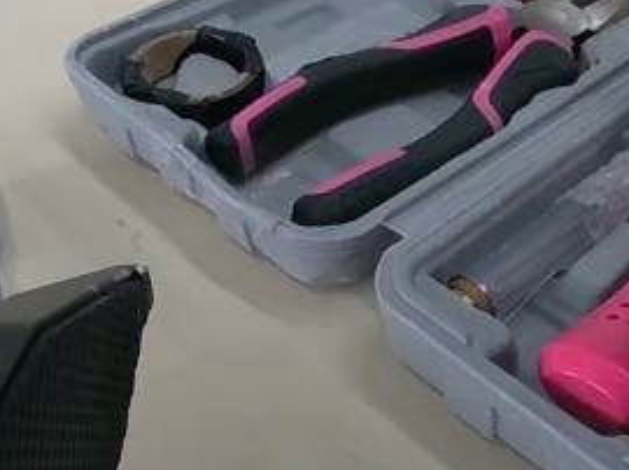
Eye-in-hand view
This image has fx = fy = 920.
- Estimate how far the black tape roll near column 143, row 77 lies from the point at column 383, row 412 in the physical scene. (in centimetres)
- 13.3 cm
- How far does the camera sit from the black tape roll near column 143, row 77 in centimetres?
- 27.1 cm
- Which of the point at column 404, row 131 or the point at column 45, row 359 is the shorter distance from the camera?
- the point at column 45, row 359
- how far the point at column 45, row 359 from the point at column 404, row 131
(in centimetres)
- 18.5 cm
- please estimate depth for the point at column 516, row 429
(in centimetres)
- 17.1 cm
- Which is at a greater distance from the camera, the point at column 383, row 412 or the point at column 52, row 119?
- the point at column 52, row 119
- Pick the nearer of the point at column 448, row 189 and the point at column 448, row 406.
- the point at column 448, row 406
